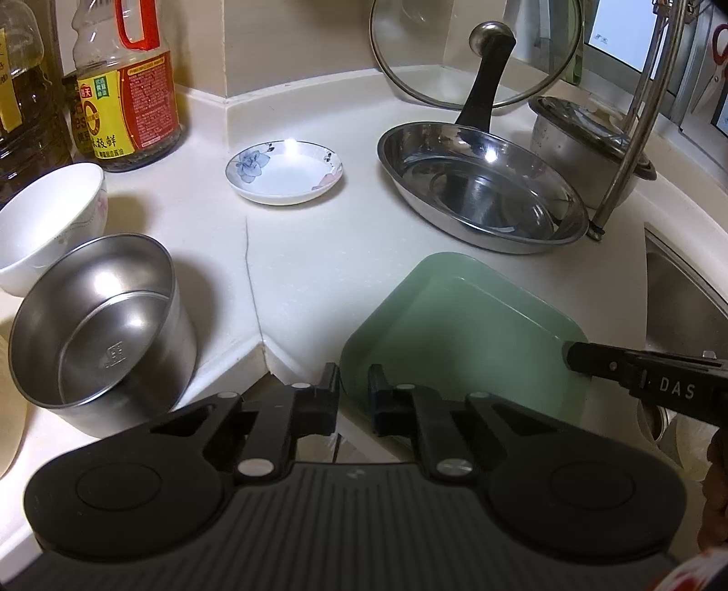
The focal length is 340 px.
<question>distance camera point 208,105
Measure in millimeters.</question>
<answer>303 mm</answer>
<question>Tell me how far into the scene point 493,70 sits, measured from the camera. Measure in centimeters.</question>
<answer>36 cm</answer>
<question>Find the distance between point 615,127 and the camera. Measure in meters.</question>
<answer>0.30 m</answer>
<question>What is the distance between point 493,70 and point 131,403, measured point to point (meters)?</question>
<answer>0.51 m</answer>
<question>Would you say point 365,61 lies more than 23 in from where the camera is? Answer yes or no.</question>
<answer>no</answer>
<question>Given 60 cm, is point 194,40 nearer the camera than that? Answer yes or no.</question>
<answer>yes</answer>
